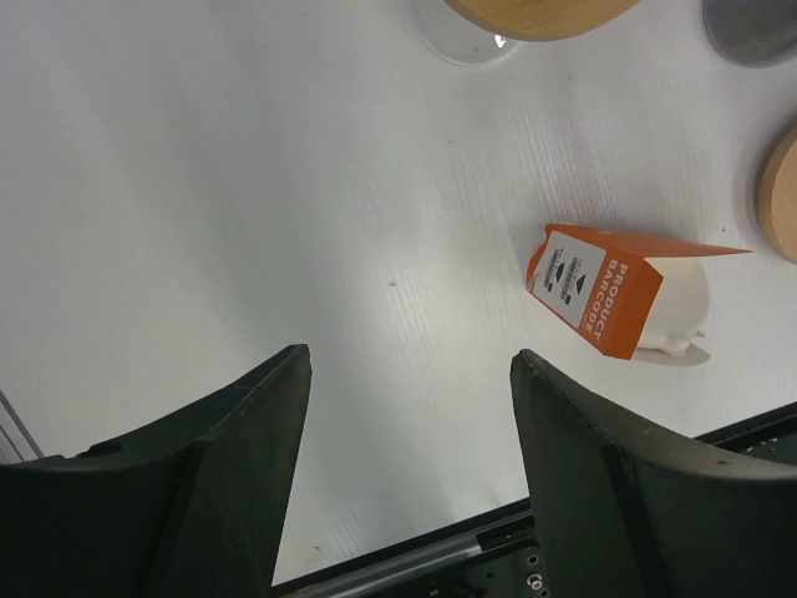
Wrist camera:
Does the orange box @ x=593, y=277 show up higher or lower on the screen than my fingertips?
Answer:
Higher
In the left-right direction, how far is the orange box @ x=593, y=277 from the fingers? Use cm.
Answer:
Right 10.4 cm
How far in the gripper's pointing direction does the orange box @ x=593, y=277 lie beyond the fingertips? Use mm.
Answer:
104 mm
